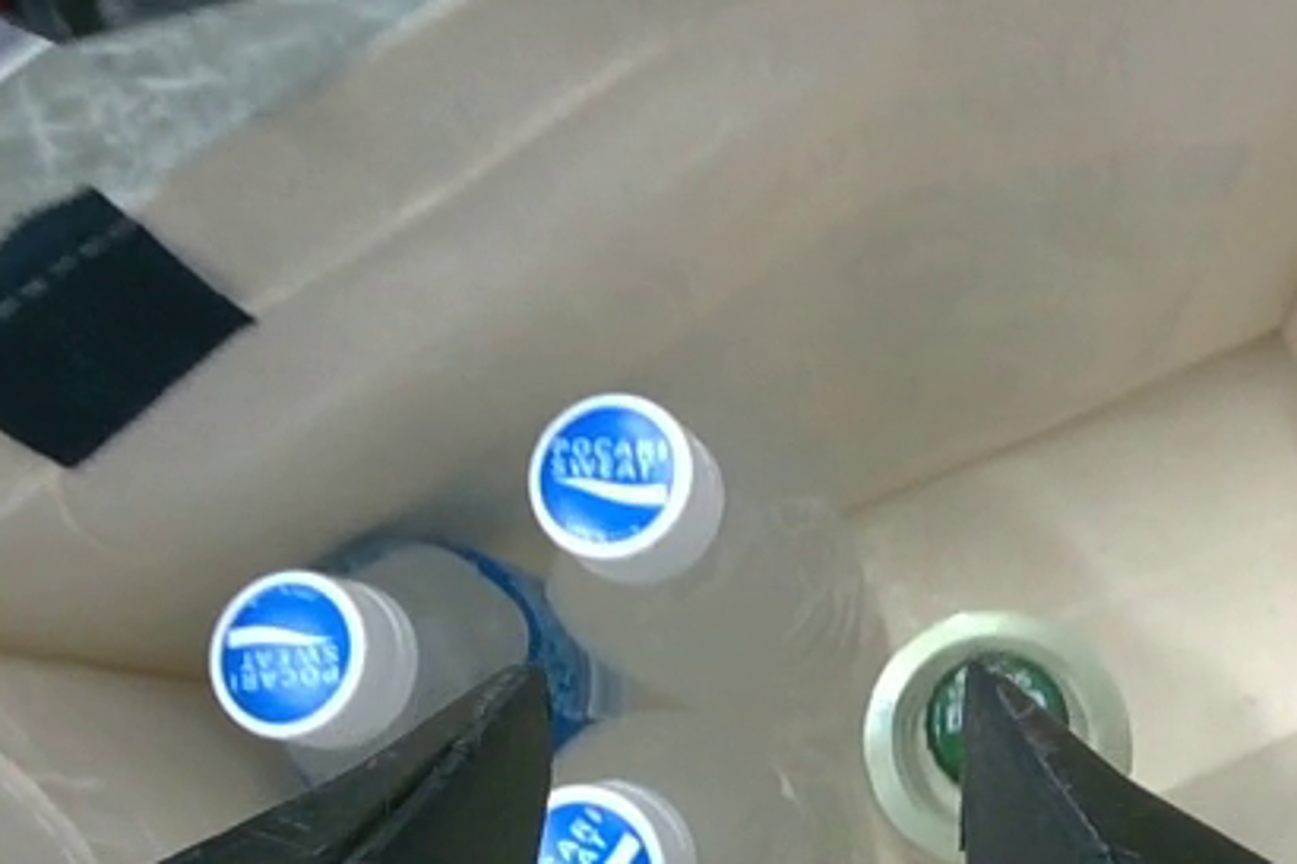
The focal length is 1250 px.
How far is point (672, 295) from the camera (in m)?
0.25
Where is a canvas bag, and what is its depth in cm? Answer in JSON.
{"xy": [1251, 276], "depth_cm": 34.3}
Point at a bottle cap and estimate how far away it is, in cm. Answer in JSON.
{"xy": [624, 485], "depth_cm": 21.2}
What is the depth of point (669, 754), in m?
0.24
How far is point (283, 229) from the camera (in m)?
0.19
